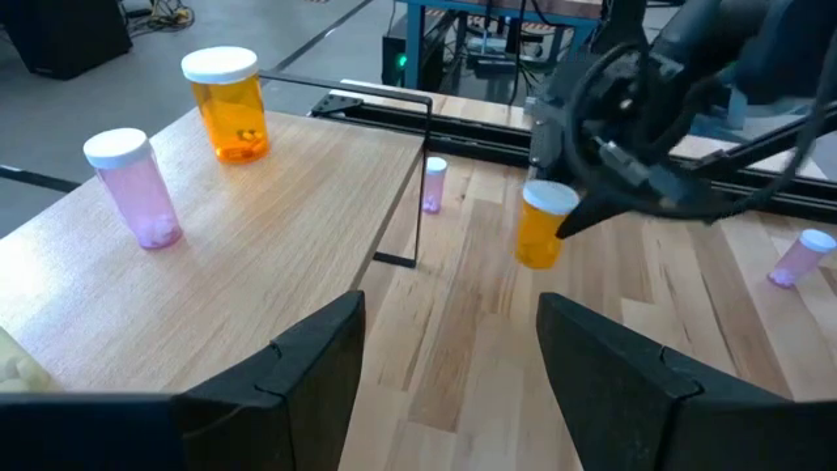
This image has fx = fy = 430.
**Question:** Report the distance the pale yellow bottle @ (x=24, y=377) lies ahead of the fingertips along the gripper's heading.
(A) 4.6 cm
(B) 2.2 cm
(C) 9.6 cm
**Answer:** A

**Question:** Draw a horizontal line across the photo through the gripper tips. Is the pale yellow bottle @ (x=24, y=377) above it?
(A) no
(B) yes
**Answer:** A

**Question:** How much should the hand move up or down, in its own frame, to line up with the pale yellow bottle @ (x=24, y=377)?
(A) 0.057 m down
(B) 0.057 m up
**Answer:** A

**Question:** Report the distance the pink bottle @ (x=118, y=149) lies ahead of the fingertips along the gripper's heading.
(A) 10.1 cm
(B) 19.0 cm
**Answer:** A

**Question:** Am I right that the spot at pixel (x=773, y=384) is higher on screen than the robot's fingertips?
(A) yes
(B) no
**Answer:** B

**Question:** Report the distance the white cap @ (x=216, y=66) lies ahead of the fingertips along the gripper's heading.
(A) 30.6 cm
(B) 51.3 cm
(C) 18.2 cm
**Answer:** C

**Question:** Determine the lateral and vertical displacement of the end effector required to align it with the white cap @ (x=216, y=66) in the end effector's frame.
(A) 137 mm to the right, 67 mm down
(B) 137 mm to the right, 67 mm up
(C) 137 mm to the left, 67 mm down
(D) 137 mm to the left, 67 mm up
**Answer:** D

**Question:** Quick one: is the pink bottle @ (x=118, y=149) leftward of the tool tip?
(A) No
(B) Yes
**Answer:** B

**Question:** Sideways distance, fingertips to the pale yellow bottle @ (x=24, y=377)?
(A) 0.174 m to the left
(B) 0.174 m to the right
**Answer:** A

